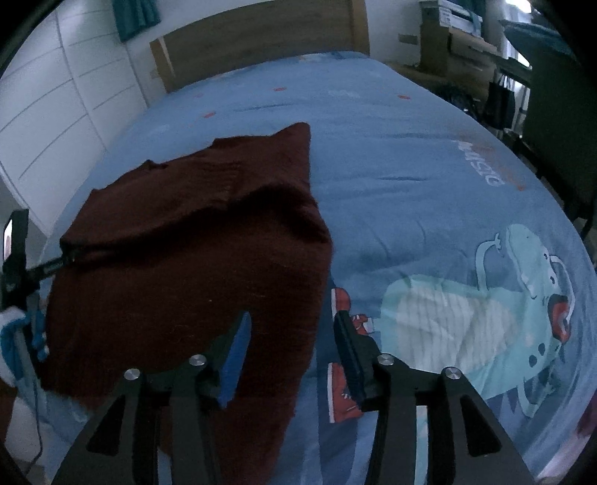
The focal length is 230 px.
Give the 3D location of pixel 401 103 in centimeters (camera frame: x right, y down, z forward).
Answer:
(27.1, -39.6, 44.2)

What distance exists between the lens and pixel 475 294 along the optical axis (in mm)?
168

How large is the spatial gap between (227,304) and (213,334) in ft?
0.092

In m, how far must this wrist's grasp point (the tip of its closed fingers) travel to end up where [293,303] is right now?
0.042

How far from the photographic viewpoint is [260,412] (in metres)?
0.129

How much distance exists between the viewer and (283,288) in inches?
7.11

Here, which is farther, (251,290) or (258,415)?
(251,290)

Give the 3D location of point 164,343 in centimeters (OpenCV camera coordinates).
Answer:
(-11.8, 7.6, 17.4)

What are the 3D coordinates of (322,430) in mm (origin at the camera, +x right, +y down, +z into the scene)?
(21, 128, 136)

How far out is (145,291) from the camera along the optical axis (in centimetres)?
20.5

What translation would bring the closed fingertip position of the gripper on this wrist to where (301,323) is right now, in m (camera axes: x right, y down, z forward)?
(0.003, 0.010, 0.031)

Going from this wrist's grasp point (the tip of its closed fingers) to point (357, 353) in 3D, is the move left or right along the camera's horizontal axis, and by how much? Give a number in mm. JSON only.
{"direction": "right", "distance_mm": 23}

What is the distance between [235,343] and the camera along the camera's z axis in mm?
90

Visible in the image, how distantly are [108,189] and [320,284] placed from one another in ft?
1.620

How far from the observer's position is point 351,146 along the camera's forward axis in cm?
32.0

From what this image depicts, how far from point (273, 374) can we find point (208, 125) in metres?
0.558

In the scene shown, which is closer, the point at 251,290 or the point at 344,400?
the point at 344,400

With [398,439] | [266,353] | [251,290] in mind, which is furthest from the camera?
[251,290]

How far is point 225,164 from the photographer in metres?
0.283

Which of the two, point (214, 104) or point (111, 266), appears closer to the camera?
point (111, 266)

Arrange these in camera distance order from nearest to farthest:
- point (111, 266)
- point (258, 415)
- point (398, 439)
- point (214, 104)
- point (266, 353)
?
point (398, 439)
point (258, 415)
point (266, 353)
point (111, 266)
point (214, 104)

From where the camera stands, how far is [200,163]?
0.994ft

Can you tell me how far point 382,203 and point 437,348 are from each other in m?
0.164

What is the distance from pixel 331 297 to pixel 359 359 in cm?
11.2

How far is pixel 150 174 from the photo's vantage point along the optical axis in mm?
337

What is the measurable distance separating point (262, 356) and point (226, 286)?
2.83 inches

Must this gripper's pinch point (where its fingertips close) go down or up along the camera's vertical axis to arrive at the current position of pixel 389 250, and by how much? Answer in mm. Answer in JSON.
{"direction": "up", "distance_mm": 44}
